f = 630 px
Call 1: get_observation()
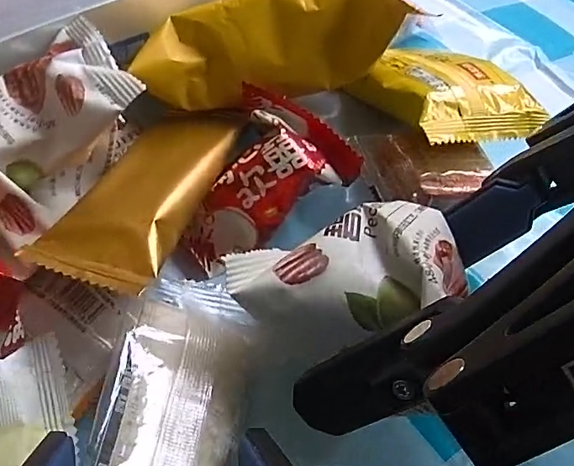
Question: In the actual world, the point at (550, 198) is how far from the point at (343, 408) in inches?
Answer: 3.6 inches

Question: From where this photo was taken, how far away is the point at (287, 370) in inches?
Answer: 6.4 inches

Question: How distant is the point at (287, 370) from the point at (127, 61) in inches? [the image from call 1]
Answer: 6.1 inches

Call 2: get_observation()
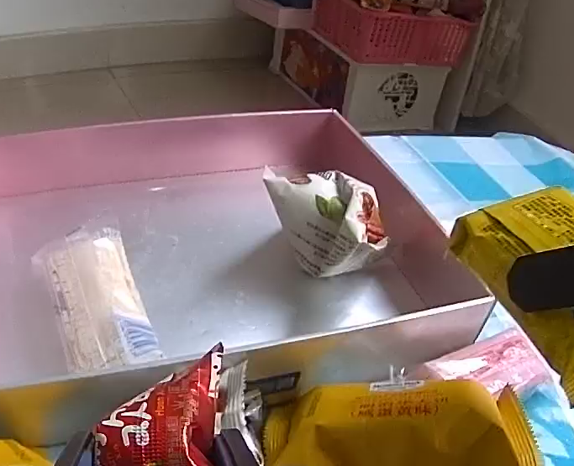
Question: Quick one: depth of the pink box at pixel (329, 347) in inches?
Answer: 10.7 inches

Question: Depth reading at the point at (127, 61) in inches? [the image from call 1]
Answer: 9.9 inches

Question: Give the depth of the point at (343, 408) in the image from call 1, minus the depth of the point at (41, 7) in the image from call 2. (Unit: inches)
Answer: -40.6 inches

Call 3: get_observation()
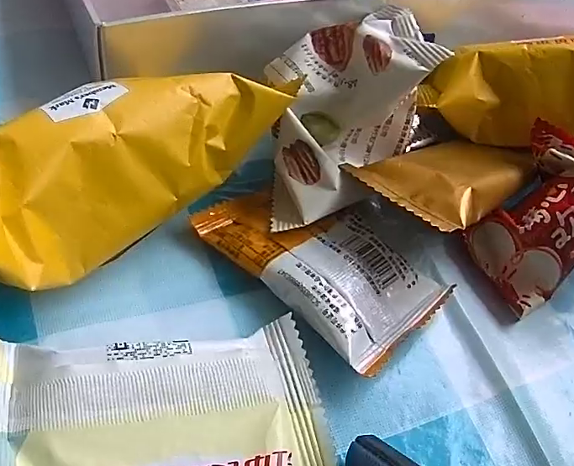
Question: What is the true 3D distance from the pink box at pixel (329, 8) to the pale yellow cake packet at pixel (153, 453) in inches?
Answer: 6.7 inches

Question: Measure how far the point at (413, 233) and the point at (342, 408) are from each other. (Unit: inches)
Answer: 2.7 inches

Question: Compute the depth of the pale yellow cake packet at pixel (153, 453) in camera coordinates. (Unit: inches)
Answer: 5.3 inches

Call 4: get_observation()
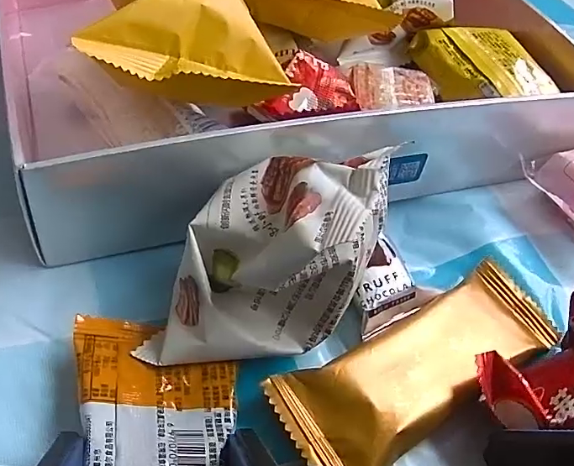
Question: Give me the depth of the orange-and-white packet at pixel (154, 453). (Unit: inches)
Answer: 5.6 inches

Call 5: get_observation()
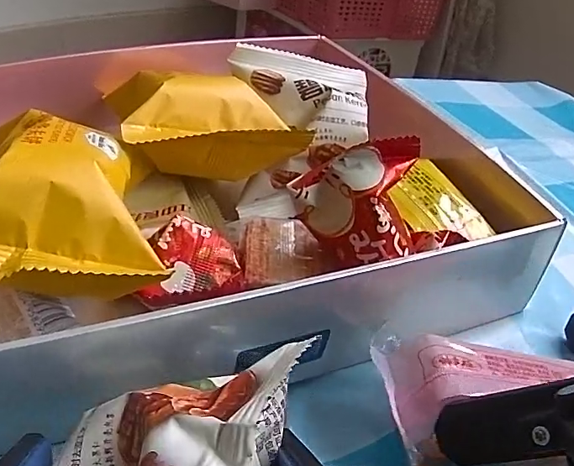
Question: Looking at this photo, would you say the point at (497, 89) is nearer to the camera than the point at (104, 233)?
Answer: No

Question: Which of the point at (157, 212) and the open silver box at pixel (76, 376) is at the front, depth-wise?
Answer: The open silver box at pixel (76, 376)

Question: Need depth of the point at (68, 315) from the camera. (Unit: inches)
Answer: 7.0 inches

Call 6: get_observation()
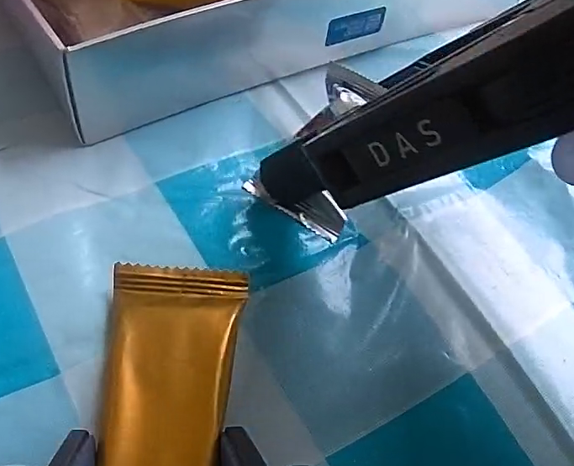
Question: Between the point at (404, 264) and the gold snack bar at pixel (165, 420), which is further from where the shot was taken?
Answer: The point at (404, 264)

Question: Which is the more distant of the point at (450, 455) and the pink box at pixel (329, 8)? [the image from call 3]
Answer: The pink box at pixel (329, 8)

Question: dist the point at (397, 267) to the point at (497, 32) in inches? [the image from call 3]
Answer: 5.8 inches

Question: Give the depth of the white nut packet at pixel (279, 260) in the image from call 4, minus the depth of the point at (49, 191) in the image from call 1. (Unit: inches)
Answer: -1.2 inches

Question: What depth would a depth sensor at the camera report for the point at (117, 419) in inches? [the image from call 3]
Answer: 5.3 inches

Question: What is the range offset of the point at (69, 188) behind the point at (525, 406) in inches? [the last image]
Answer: 1.1 inches

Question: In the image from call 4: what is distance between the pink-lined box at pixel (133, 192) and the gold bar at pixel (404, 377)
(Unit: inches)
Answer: 3.9 inches

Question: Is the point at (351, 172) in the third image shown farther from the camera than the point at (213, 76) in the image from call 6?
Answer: No

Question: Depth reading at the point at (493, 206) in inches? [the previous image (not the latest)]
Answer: 10.4 inches

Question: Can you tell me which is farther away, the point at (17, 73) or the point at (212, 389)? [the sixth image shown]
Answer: The point at (17, 73)

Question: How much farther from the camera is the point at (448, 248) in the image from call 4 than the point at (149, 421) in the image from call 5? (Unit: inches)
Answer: 4.7 inches

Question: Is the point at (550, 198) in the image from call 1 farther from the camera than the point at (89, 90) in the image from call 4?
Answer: No

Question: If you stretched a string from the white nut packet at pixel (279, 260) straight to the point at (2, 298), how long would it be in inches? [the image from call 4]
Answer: 3.7 inches

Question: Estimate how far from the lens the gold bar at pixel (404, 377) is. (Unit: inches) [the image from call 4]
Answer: 7.0 inches

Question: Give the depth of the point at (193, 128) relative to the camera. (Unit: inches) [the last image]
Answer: 9.4 inches

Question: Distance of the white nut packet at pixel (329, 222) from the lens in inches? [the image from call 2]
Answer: 13.3 inches

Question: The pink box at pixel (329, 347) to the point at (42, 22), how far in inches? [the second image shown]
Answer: 45.7 inches

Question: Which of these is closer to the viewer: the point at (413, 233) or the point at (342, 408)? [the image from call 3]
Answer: The point at (342, 408)

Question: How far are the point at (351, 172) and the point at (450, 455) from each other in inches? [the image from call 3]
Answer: 3.4 inches

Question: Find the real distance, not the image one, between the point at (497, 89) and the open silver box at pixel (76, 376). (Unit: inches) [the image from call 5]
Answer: 17.8 inches

